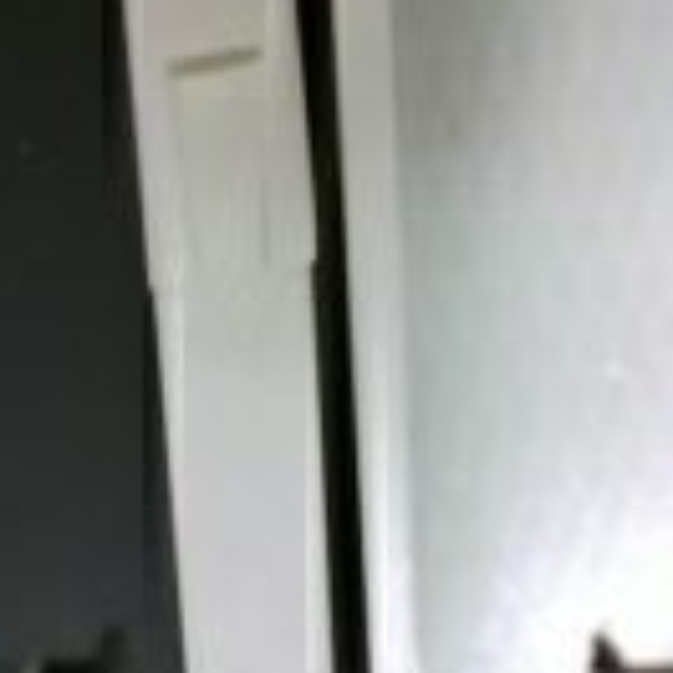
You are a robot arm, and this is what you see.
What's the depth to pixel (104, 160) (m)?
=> 0.123 meters
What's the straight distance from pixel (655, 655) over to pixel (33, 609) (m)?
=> 0.106 meters
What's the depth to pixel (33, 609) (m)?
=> 0.136 meters
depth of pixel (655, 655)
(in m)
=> 0.140 meters
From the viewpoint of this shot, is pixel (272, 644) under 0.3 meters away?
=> yes
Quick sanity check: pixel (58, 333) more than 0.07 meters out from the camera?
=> yes
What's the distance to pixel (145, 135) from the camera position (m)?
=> 0.096 meters
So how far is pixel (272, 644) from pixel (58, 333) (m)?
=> 0.047 meters
